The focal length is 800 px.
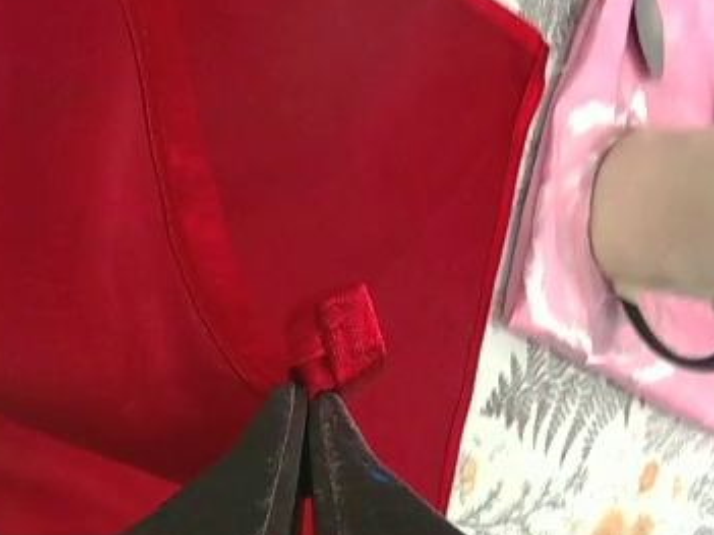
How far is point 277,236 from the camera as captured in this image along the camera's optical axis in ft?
0.911

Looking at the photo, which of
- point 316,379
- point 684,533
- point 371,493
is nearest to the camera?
point 371,493

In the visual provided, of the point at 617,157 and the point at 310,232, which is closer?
the point at 310,232

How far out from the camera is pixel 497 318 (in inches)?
14.57

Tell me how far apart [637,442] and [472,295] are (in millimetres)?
196

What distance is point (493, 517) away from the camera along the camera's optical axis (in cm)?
38.7

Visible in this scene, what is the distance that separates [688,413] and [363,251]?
0.289 metres

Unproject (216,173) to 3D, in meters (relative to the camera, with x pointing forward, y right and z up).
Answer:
(0.258, -0.045, 0.030)

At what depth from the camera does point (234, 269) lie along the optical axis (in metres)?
0.266

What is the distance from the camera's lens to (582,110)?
14.97 inches

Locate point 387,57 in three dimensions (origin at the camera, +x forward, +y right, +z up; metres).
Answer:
(0.302, 0.011, 0.078)

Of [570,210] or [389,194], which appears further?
[570,210]

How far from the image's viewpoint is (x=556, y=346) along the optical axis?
38.7 centimetres

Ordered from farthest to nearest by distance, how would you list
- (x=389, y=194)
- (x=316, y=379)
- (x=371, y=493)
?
(x=389, y=194)
(x=316, y=379)
(x=371, y=493)

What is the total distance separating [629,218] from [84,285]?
269mm

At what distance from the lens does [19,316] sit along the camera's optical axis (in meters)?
0.209

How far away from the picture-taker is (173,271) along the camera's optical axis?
245 mm

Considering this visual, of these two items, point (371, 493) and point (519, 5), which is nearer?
point (371, 493)

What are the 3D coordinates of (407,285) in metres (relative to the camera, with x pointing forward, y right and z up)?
(0.325, 0.020, -0.008)

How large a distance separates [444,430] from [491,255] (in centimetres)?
8.0

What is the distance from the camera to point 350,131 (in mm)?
295

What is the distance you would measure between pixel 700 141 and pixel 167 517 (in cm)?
35.6

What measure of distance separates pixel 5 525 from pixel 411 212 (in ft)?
0.612
